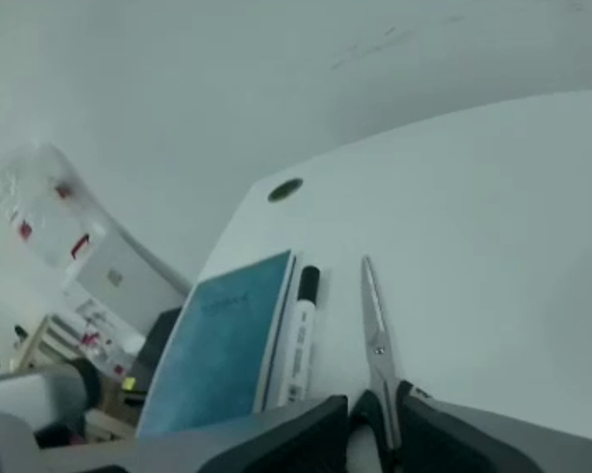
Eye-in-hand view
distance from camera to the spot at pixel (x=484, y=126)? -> about 0.307 m
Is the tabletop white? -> Yes, it is white.
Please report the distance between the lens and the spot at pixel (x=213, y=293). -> about 0.291 m
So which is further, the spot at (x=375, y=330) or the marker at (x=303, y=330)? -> the marker
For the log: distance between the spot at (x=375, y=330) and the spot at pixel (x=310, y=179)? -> about 0.322 m
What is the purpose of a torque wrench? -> A torque wrench is used to tighten a fastener to a specified torque.
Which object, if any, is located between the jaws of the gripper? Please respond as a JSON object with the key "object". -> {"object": "scissors"}
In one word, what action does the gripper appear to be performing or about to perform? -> Grasping
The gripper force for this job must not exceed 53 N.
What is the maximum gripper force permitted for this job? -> The maximum permitted gripper force is 53 N.
